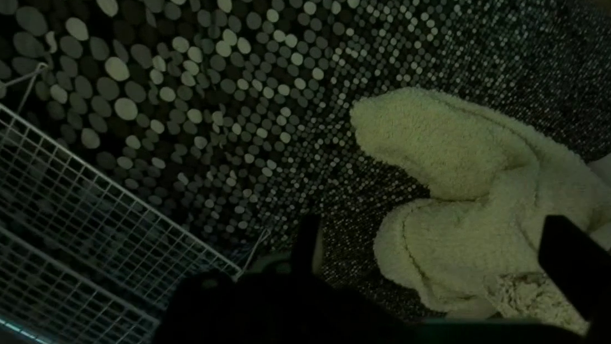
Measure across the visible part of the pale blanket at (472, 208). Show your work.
Actual span ~ 39.5 cm
Opposite edges: (428, 307), (513, 119)
Span in the image = sqrt((513 - 428)**2 + (307 - 119)**2) = 206 px
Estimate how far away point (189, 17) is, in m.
0.73
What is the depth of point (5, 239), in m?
1.05
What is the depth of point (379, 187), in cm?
86.1
